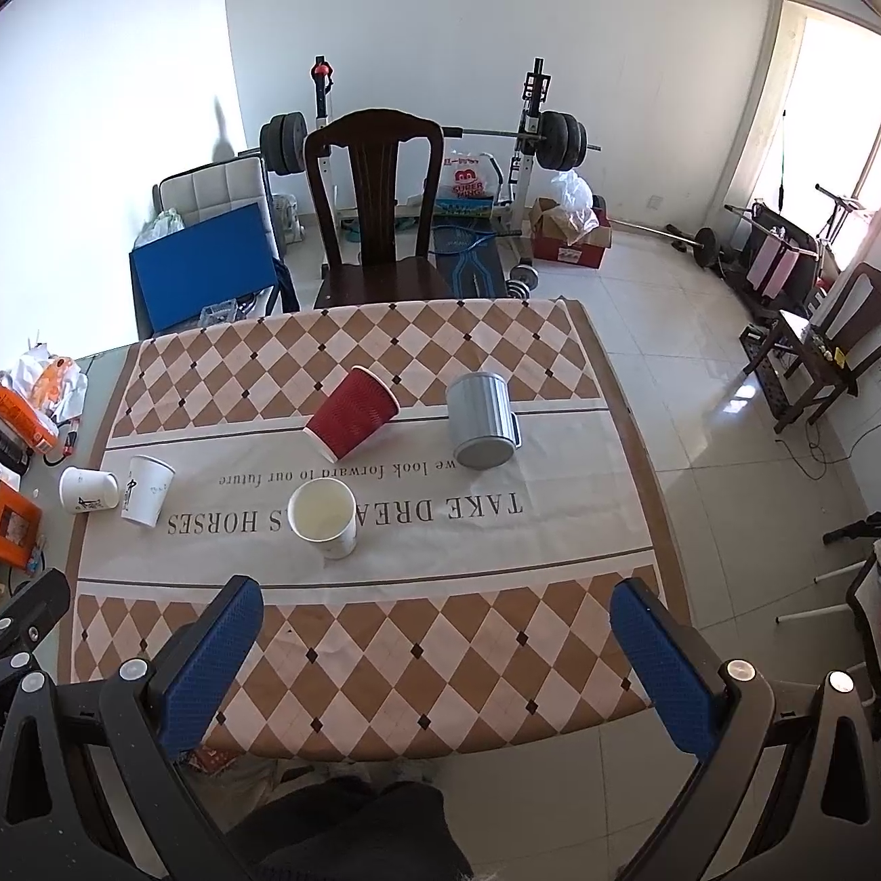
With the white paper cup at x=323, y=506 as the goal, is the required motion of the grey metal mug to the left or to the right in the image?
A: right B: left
B
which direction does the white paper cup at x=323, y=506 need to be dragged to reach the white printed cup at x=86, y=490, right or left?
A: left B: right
A
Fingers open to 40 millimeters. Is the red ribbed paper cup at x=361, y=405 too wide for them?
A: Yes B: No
A
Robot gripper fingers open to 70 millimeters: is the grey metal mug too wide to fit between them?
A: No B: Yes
B
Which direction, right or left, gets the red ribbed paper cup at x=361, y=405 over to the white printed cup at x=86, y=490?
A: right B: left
B
